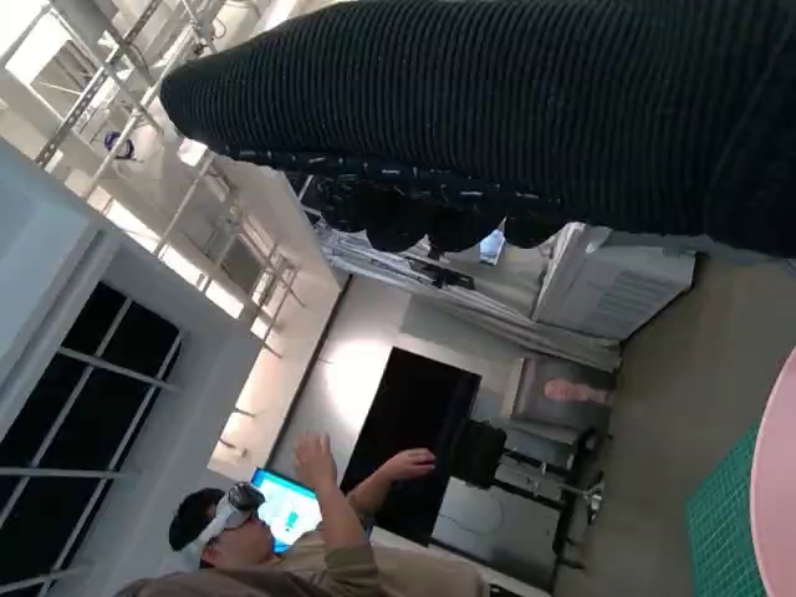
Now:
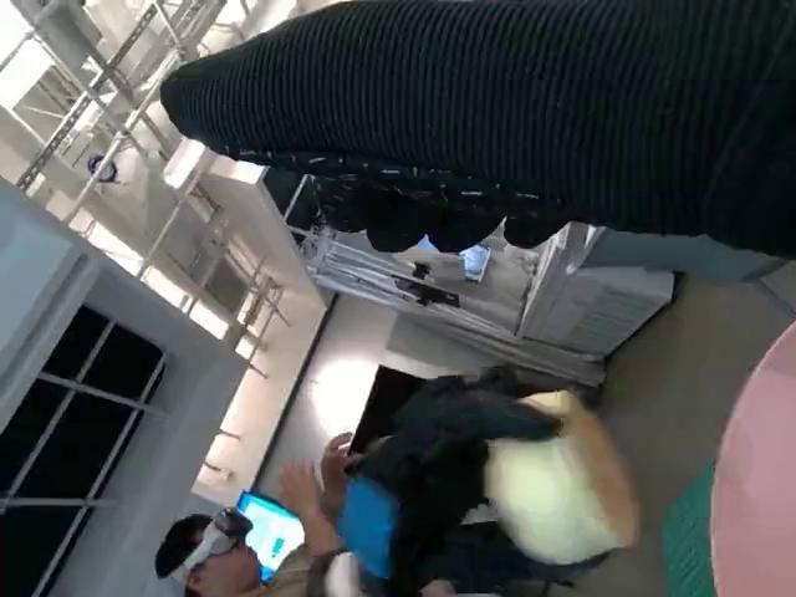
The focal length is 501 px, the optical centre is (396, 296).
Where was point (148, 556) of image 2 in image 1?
[163, 529]
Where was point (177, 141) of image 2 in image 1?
hidden
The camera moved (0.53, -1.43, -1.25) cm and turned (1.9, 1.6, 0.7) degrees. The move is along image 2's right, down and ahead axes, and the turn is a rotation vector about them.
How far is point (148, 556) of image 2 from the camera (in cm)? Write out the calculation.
Same point in image 1: (163, 529)
Lens distortion: small
With the camera's turn undone = (163, 529) rotated by (-1.9, -1.6, -0.7) degrees = (145, 556)
Shift in x = 145 - 148 = -3 px, too small to triangulate
Depth ≈ 300.7 cm
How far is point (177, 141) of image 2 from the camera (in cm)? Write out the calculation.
Same point in image 1: hidden, so can't triangulate
Depth ≈ 284.7 cm
